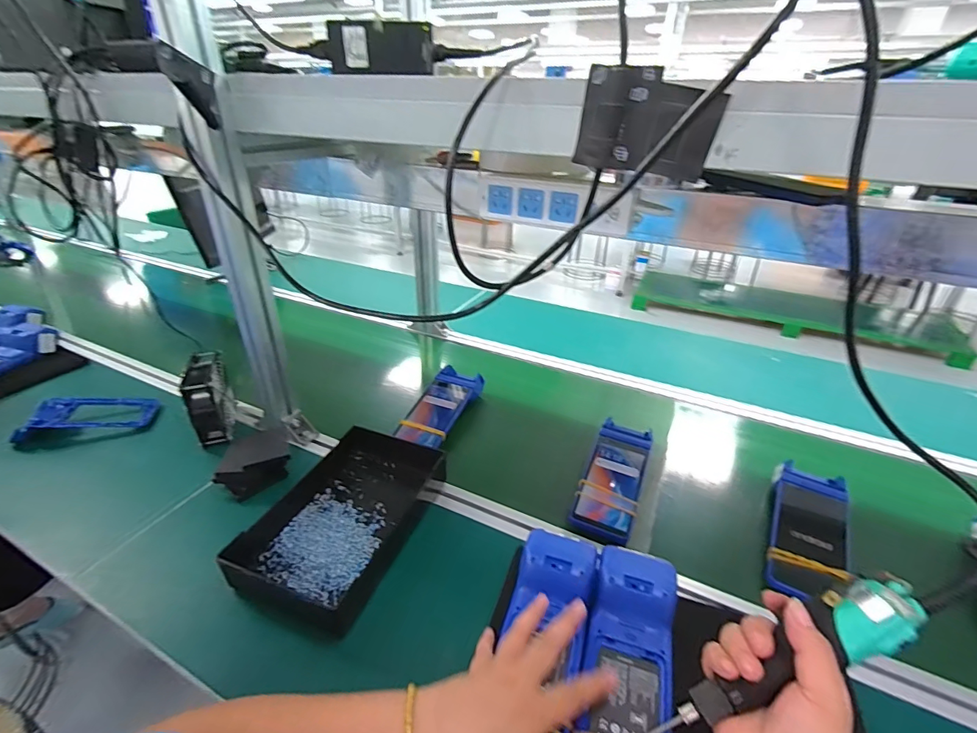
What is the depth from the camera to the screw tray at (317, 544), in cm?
59.7
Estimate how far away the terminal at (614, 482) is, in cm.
66.9
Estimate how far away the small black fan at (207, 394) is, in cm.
74.4
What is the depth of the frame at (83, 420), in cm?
75.9
